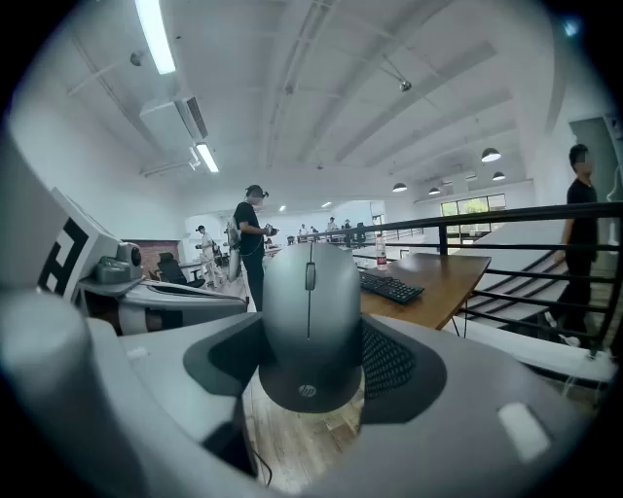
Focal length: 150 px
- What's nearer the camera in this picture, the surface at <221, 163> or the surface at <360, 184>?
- The surface at <221, 163>.
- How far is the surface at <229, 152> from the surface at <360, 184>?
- 14.9 feet.
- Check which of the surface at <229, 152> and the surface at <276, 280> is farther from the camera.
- The surface at <229, 152>.
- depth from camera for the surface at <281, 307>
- 0.3 feet.
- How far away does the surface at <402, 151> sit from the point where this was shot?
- 12.9 feet.
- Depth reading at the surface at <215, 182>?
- 13.1 feet.
